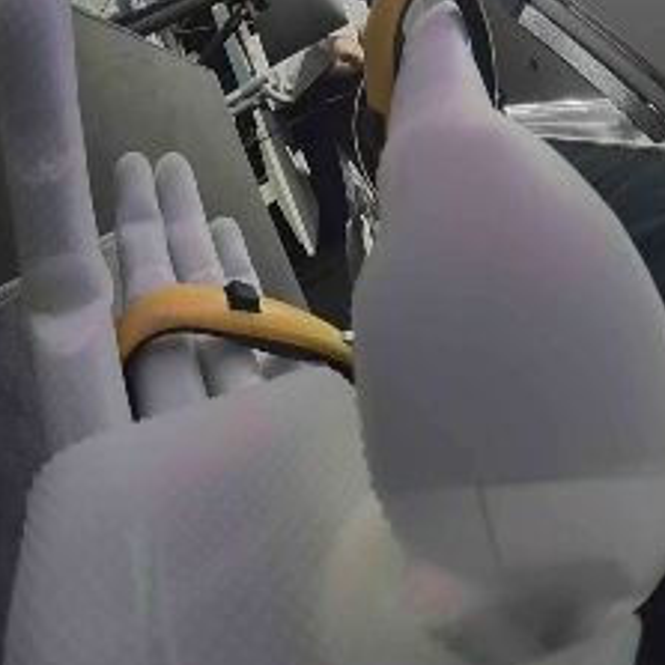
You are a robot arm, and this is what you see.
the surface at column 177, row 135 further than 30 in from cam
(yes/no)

no

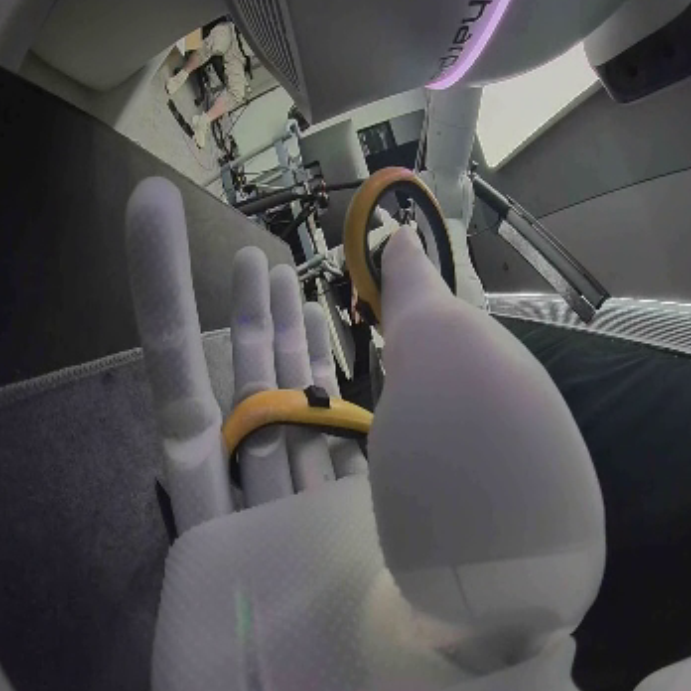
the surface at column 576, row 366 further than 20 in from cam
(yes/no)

yes

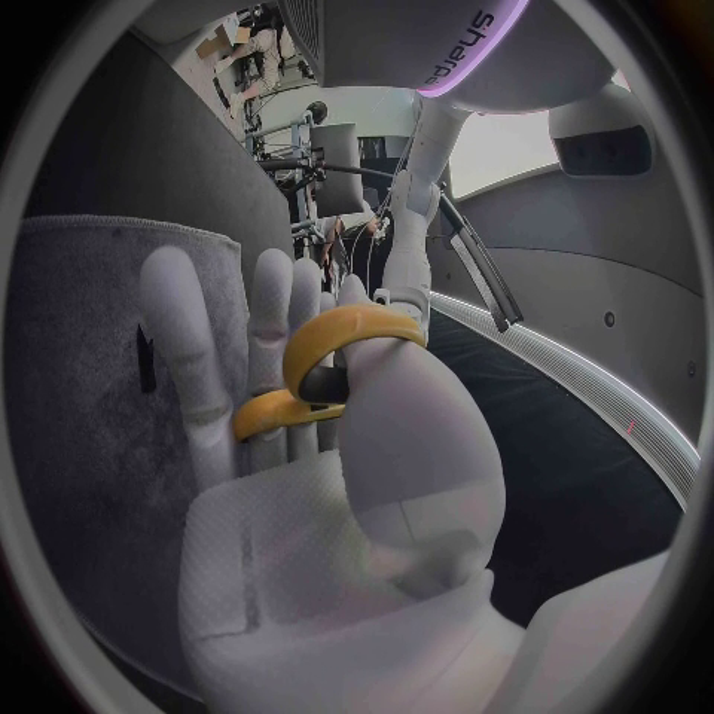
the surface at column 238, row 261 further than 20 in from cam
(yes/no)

no

